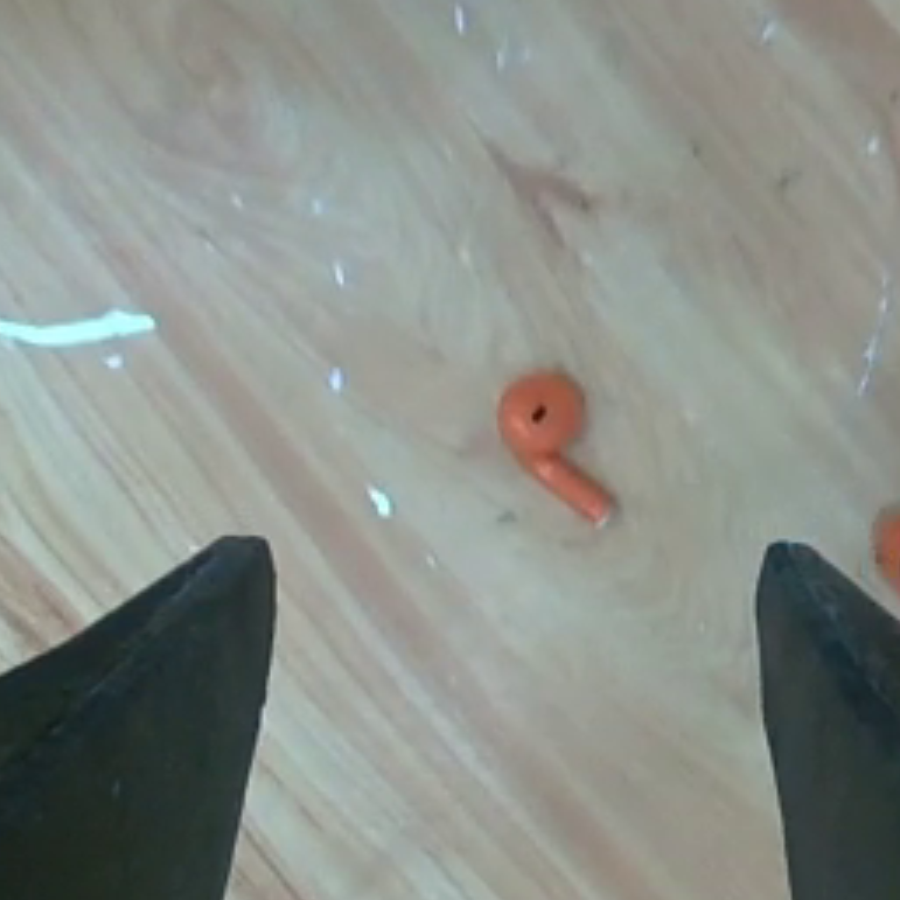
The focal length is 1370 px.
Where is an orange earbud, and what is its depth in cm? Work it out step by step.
Pixel: (537, 411)
Edges: (531, 377), (568, 505)
Size in the image = √((568 − 531)² + (505 − 377)²) = 133 px
True size ≈ 2.6 cm
Distance from the camera = focal length × true size / size in the image = 1370 × 2.6 / 133 = 26.8 cm
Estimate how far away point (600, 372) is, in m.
0.270
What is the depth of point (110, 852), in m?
0.098
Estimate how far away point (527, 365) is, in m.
0.271
